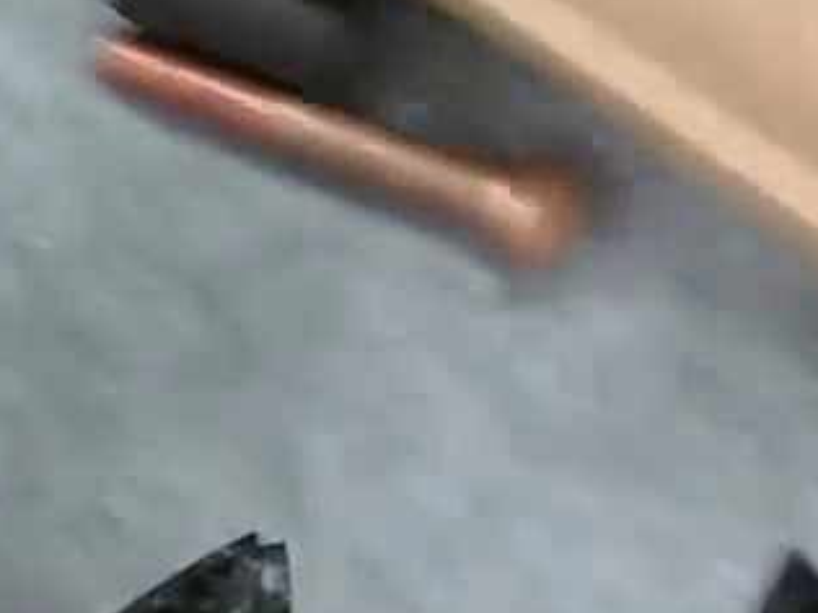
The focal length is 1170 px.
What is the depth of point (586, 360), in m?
0.186
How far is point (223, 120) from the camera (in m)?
0.171
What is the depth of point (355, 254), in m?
0.182
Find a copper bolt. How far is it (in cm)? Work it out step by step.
Pixel: (526, 208)
Edges: (99, 79), (576, 227)
Apparent size = sqrt((576 - 99)^2 + (227 - 79)^2) = 499 px
Real size ≈ 7.4 cm
Depth = focal length * real size / apparent size = 1170 * 7.4 / 499 = 17.4 cm
